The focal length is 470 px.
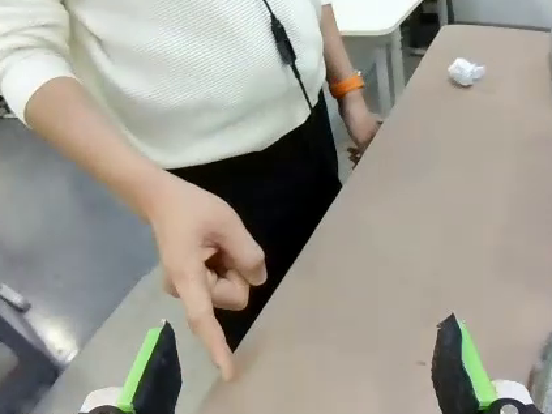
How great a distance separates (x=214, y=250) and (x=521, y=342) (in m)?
0.287

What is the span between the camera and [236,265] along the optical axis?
0.405m

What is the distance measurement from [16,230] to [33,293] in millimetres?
649

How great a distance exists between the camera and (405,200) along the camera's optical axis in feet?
1.854

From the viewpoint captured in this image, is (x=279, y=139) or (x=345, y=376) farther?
(x=279, y=139)

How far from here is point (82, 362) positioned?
160.9cm

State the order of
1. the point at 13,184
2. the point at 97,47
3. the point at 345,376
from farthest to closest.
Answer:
the point at 13,184
the point at 97,47
the point at 345,376

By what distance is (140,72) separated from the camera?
51.2 centimetres

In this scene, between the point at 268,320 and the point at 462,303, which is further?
the point at 268,320

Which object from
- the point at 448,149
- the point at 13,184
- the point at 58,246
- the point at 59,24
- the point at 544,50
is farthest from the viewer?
the point at 13,184

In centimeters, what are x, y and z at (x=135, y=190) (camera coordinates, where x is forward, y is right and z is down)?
(39.3, -12.0, -1.5)

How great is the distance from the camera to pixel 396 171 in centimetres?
61.2

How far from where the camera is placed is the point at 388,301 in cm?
45.3

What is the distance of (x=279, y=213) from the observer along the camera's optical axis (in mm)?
710

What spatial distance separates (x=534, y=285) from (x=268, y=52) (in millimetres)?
393

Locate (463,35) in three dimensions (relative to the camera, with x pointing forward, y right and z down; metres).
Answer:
(0.943, 0.413, -0.377)

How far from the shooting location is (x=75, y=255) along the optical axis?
2138mm

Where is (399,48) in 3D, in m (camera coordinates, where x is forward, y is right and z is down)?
(1.374, 0.382, -0.487)

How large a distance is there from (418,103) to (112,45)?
48.5cm

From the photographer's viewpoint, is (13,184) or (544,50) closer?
(544,50)

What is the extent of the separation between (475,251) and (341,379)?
20.4cm

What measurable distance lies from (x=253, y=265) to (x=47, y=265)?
6.740ft

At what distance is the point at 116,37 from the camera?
1.594 ft
